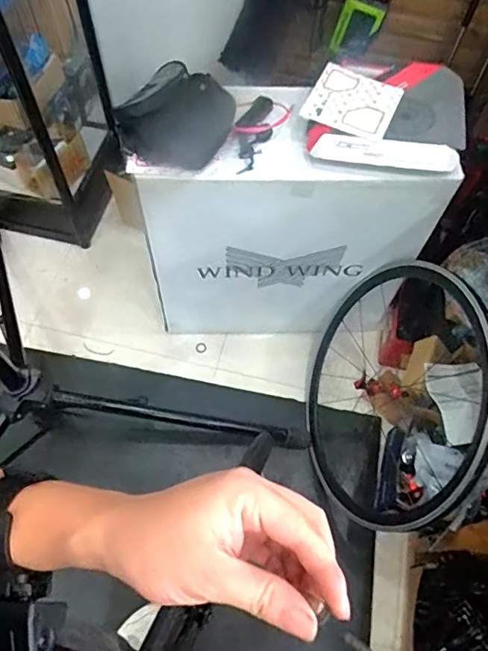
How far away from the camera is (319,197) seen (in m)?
1.080

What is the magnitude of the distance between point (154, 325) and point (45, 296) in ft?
1.249

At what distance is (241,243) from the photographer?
1226 millimetres

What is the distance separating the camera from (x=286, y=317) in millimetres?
1529

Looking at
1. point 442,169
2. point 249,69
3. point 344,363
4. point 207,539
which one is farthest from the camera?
point 344,363

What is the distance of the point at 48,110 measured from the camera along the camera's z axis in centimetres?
155.0

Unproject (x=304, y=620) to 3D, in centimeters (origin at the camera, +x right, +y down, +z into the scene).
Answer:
(3.1, 15.1, 25.4)

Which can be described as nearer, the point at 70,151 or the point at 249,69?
the point at 249,69

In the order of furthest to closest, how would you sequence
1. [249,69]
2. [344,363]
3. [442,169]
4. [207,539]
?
[344,363]
[249,69]
[442,169]
[207,539]

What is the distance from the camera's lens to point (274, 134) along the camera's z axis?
1044mm

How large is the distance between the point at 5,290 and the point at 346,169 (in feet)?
3.964

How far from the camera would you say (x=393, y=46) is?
143.3 cm

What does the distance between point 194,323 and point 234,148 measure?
0.649 meters

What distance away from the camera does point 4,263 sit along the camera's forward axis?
5.552ft

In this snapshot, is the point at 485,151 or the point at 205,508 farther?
the point at 485,151

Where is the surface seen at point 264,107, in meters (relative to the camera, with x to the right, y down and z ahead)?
(0.045, -0.483, 1.103)

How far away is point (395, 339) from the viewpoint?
1.493 metres

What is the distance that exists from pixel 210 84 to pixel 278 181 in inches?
9.35

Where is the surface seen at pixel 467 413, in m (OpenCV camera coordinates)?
(0.498, 0.195, 1.112)

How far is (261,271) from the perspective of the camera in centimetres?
133.6

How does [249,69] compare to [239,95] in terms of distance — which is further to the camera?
[249,69]

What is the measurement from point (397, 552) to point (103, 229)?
4.669ft

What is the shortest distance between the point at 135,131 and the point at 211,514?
90.6cm
